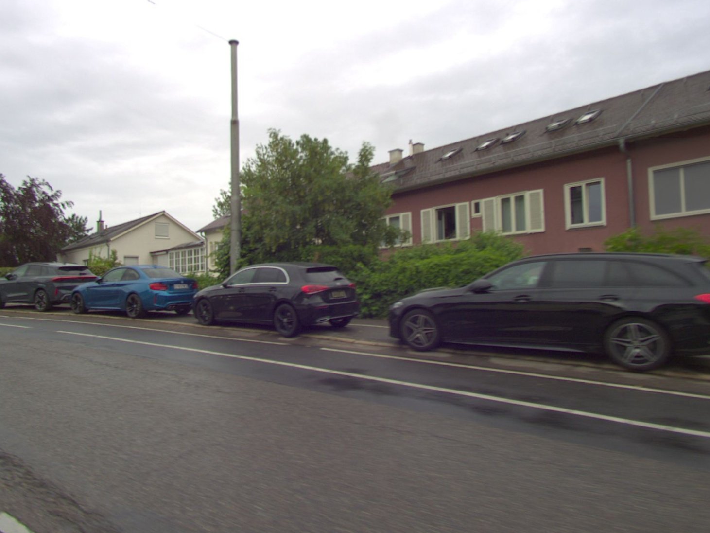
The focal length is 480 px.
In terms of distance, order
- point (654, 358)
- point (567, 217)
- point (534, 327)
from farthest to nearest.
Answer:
point (567, 217) → point (534, 327) → point (654, 358)

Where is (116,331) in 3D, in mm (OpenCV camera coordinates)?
(-5730, 1518, 11155)

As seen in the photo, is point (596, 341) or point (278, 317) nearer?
point (596, 341)

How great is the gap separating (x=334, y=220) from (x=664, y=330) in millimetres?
9578

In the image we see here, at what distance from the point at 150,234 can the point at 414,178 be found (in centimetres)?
2662

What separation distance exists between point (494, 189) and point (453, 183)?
1.88 m

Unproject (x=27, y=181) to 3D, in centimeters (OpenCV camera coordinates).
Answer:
(-2898, -734, 4007)

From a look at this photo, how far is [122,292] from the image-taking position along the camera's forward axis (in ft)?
41.1

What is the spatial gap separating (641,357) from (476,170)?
13.2 metres

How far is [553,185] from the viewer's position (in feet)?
55.9

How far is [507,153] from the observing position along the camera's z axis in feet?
59.8

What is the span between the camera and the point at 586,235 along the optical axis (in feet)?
53.6

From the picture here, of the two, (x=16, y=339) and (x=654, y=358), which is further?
(x=16, y=339)

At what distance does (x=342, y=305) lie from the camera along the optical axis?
378 inches

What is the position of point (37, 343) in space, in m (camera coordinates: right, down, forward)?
(-6.41, 1.51, 9.19)

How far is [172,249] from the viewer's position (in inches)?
1600

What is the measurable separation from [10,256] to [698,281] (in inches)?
1960

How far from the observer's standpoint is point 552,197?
17.1 m

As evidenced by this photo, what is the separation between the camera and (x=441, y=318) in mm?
7731

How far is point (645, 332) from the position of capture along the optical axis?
6.21 meters

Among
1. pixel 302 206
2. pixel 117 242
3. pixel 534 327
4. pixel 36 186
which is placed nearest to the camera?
pixel 534 327

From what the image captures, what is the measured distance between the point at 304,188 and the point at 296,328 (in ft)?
21.5

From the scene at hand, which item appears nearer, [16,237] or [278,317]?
[278,317]
